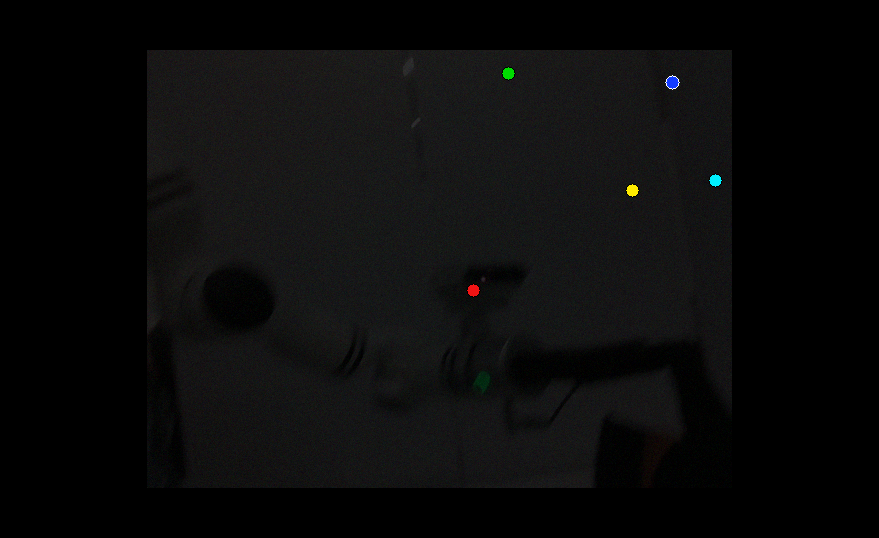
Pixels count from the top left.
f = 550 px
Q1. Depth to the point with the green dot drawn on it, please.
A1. Roughly 85 cm from the viewpoint.

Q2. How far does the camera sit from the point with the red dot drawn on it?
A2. The depth is 49 cm.

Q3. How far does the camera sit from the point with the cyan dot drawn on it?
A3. 81 cm, roughly.

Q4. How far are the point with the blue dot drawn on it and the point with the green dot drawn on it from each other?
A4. Looks like 25 cm.

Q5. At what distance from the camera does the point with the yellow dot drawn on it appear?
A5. The depth is 87 cm.

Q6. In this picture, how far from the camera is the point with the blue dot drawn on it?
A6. It's roughly 86 cm from the lens.

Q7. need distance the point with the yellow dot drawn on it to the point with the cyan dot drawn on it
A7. approx 12 cm

